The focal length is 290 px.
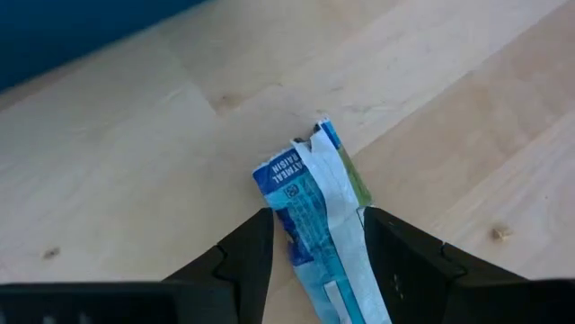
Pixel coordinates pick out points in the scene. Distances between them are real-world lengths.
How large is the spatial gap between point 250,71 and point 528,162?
14.2cm

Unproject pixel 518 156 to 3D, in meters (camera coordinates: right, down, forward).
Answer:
(0.113, -0.004, 0.142)

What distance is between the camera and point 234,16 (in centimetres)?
12.2

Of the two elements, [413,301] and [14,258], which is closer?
[413,301]

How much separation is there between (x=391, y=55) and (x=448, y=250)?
3.74 inches

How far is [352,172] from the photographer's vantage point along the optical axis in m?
0.112

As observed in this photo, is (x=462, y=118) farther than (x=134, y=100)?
Yes

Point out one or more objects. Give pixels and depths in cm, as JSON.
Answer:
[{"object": "blue-silver granola bar", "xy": [309, 202], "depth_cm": 10.7}]

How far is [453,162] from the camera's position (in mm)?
136

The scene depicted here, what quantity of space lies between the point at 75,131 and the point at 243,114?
6.5 cm

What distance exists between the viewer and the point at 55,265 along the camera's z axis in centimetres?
11.0

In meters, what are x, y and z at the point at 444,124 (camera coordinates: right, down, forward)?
(0.073, -0.019, 0.136)

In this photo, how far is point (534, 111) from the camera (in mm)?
144

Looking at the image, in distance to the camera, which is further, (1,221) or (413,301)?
(1,221)

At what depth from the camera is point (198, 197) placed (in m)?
0.118

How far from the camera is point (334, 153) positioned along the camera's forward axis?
0.108 meters

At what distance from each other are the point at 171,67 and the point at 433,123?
0.119 metres

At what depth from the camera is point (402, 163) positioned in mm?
132
